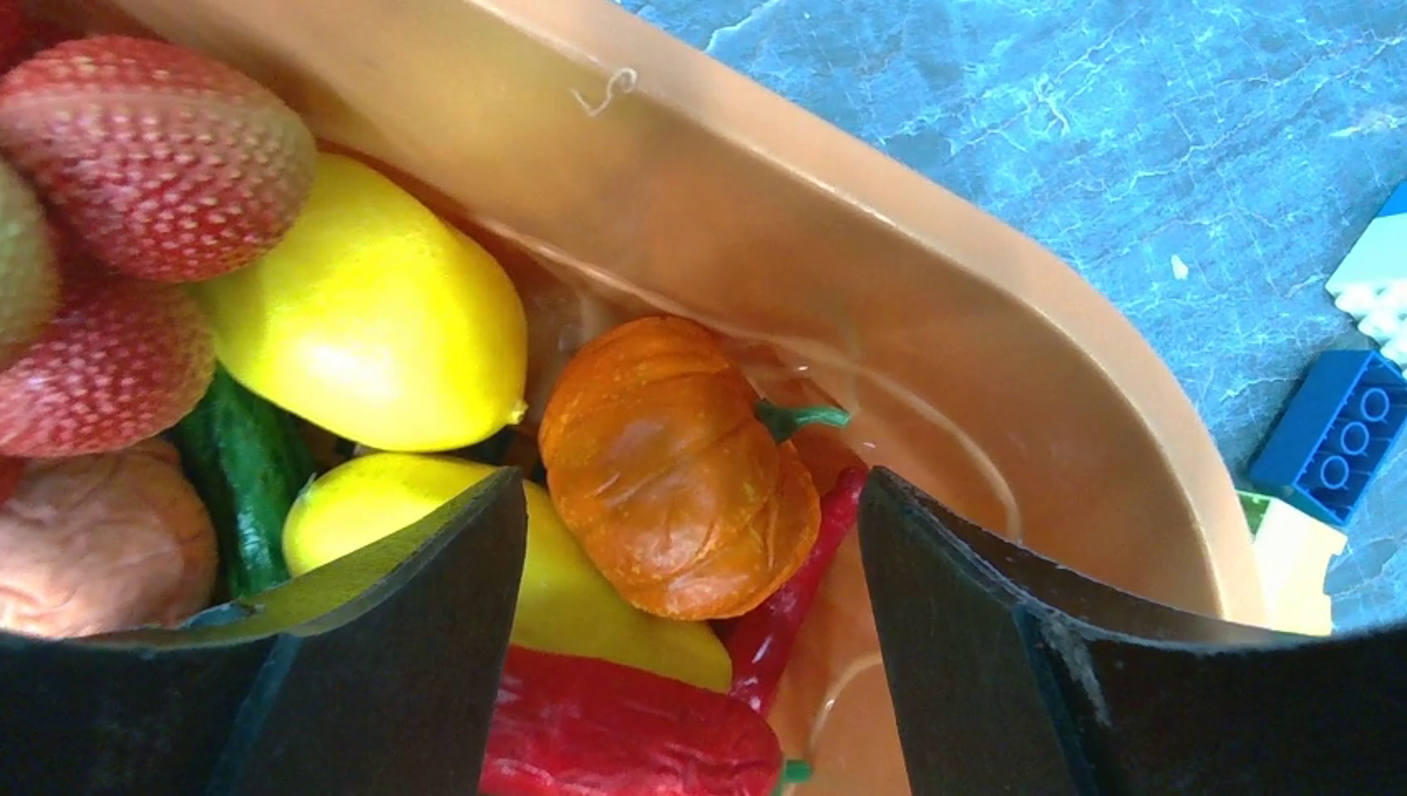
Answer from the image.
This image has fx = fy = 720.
Query: If you pull the green cucumber toward the centre of the photo, on which side of it are you, left or right?
Result: Right.
Query: Sliding the camera sideways to centre the green cucumber, which way should it move, left or right?
Result: Left.
